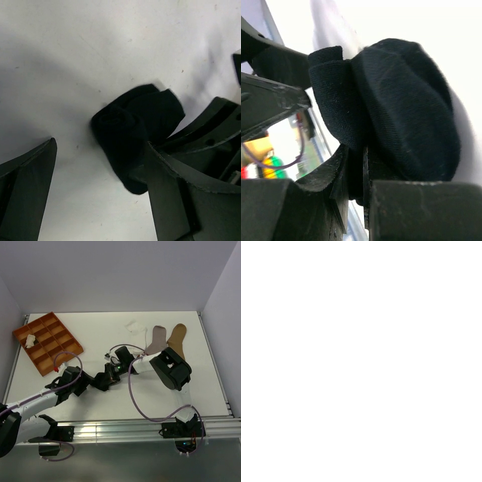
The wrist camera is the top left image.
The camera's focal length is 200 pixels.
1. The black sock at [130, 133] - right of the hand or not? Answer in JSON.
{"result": true}
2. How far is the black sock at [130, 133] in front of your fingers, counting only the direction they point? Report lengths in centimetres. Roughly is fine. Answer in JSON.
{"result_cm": 2}
